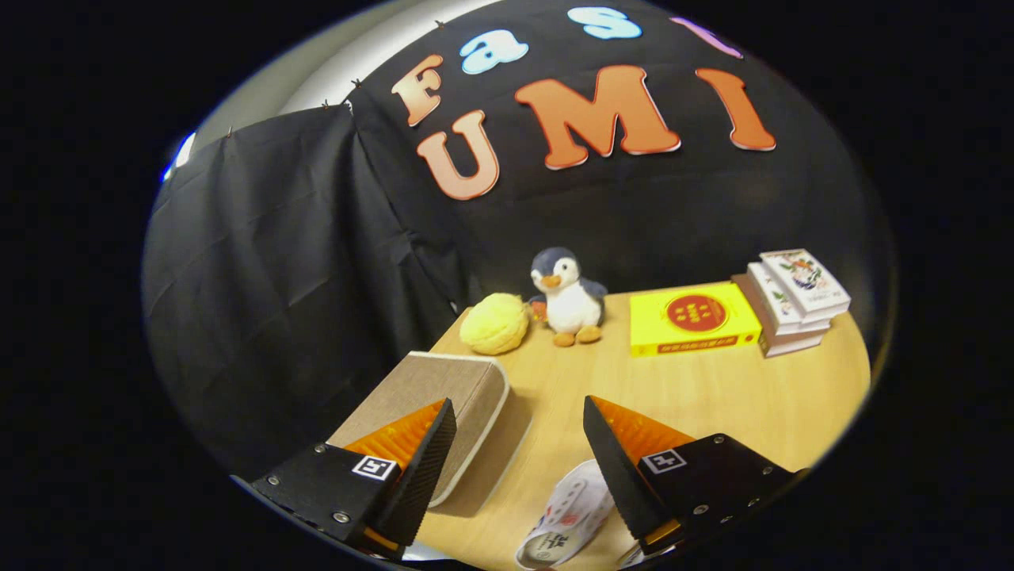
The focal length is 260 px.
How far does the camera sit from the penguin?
I'd estimate 0.525 m.
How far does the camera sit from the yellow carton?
I'd estimate 0.419 m.
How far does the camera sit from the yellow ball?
I'd estimate 0.555 m.
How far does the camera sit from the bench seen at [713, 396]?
I'd estimate 0.291 m.
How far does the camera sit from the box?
I'd estimate 0.303 m.
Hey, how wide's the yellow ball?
Looks like 0.174 m.
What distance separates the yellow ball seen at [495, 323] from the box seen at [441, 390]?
About 0.268 m.
